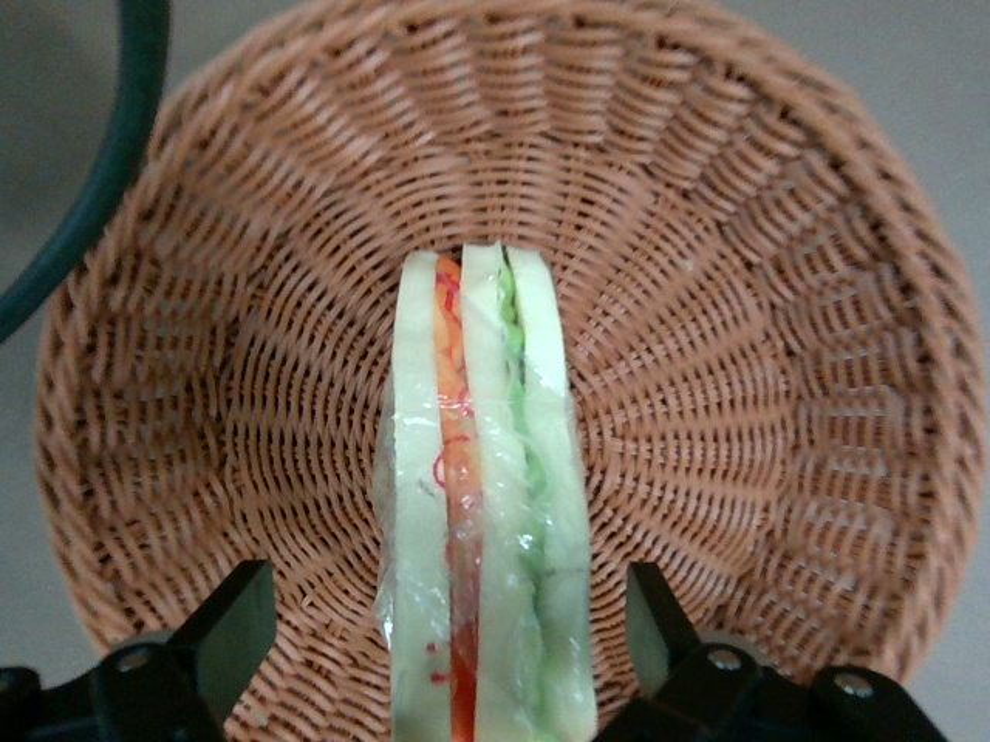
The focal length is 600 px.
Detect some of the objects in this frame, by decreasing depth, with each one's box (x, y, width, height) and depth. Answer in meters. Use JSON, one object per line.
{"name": "brown wicker basket", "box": [39, 0, 945, 740], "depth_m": 0.219}
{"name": "wrapped sandwich", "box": [374, 244, 222, 498], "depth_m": 0.146}

